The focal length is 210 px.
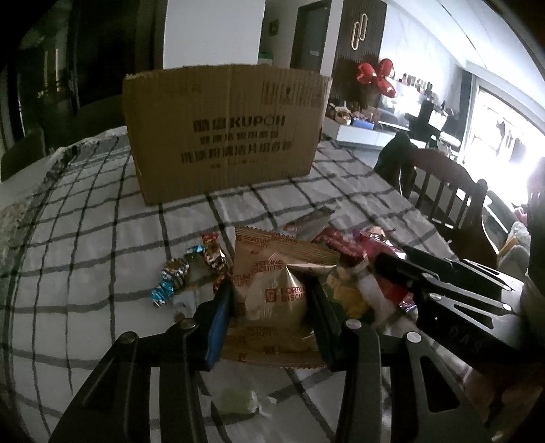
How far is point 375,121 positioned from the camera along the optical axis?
211.6cm

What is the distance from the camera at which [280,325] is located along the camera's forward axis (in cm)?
9.6

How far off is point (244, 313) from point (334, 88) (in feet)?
8.711

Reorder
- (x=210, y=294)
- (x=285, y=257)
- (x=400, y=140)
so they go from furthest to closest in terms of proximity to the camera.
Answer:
(x=400, y=140) > (x=210, y=294) > (x=285, y=257)

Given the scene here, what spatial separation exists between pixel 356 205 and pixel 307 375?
0.214 meters

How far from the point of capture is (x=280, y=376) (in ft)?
0.379

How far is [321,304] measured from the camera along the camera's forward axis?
0.091m

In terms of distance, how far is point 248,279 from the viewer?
0.106 m

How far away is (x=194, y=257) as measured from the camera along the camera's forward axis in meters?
0.173

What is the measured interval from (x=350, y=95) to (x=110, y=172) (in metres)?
2.697

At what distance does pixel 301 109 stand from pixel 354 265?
18.0 centimetres

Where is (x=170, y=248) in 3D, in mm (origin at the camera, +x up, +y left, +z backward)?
(-16, 94, -181)

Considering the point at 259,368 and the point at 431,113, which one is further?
the point at 431,113

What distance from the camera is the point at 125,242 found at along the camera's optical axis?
0.583 feet

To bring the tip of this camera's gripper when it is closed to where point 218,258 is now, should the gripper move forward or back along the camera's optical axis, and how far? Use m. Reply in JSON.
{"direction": "forward", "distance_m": 0.030}

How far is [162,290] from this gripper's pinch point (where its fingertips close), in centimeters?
8.1

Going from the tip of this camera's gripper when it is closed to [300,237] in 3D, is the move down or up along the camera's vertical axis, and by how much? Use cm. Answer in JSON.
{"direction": "up", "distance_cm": 3.0}

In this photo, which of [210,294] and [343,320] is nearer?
[343,320]

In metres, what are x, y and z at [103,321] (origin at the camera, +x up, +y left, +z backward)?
(-0.073, 0.135, -0.118)

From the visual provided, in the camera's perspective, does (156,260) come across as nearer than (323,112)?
Yes

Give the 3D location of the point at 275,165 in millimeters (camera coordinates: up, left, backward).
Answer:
(85, -7, -260)

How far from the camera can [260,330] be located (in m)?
0.097

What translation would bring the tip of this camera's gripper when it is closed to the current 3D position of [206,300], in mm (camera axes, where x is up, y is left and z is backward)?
(-18, 49, -20)

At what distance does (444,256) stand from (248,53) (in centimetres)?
142.1

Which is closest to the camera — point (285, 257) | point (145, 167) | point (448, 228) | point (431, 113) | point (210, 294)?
point (285, 257)

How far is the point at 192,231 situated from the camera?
0.200 m

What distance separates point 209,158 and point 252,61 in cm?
127.9
